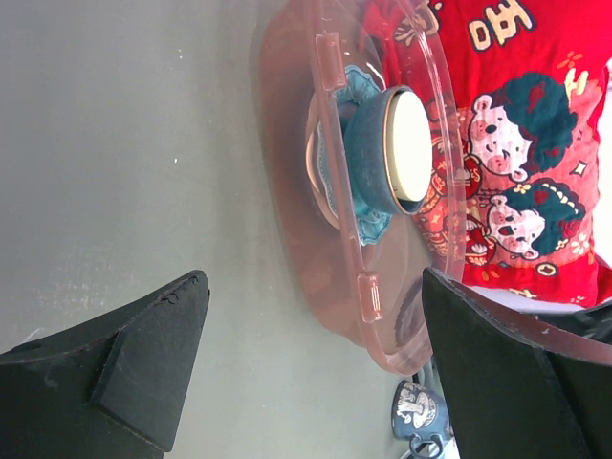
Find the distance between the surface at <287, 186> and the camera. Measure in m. From where the picture was taken, the surface at <287, 186> is about 0.384m away.
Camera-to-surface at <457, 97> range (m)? The picture puts the surface at <457, 97> at a depth of 0.568m.
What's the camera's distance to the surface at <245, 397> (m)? The camera sees the surface at <245, 397> at a depth of 0.334m.
